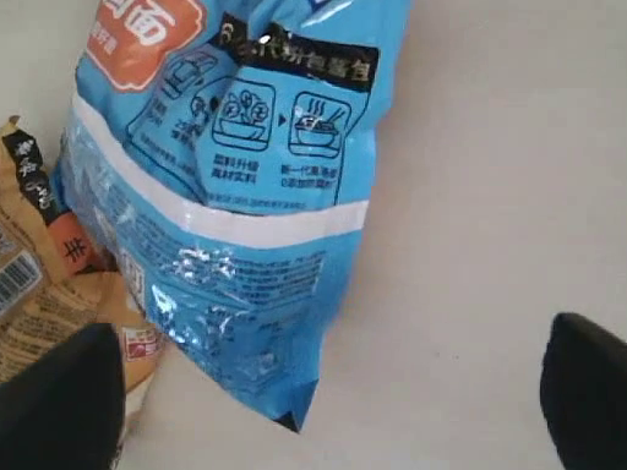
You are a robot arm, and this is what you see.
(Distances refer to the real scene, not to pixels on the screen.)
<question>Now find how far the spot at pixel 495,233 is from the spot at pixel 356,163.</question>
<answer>44 millimetres</answer>
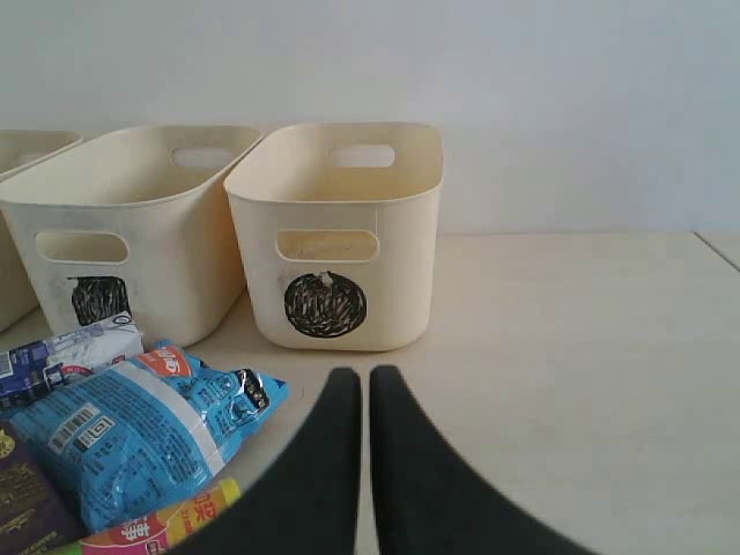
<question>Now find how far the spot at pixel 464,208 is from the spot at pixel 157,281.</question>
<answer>368 millimetres</answer>
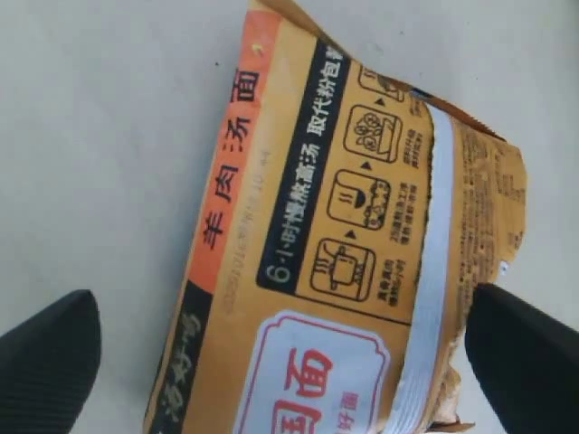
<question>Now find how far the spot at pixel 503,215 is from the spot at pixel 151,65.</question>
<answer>128 millimetres</answer>
